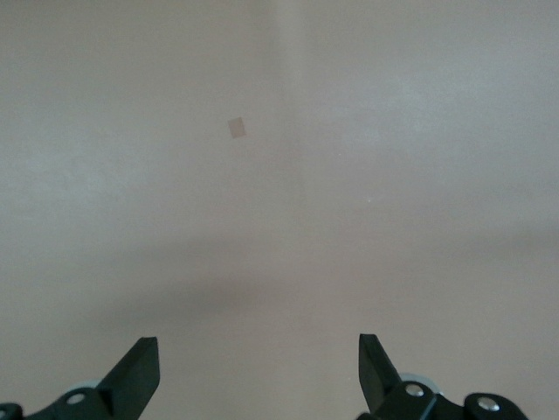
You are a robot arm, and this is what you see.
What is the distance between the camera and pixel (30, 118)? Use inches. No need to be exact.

21 inches.

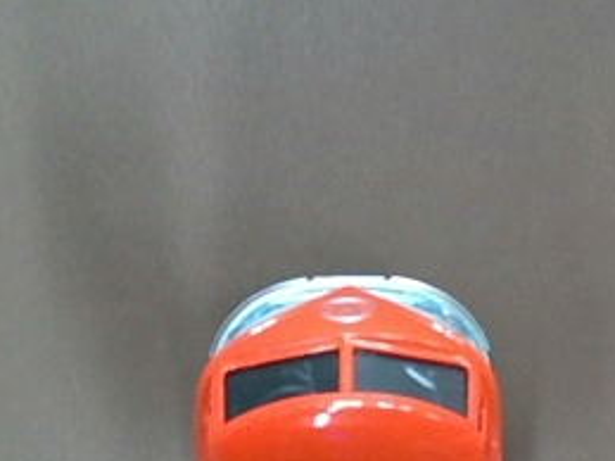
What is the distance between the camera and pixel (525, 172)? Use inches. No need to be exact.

7 inches.

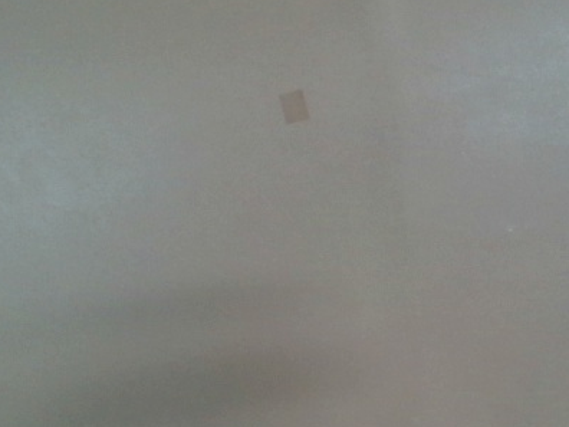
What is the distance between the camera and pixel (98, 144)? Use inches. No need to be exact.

23 inches.

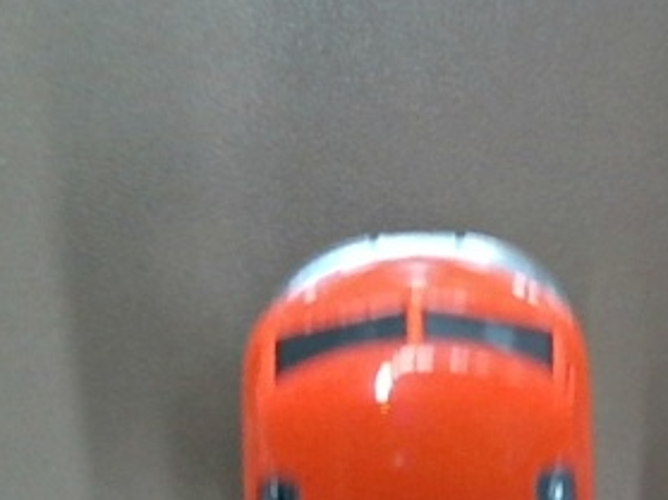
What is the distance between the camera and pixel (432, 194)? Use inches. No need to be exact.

6 inches.

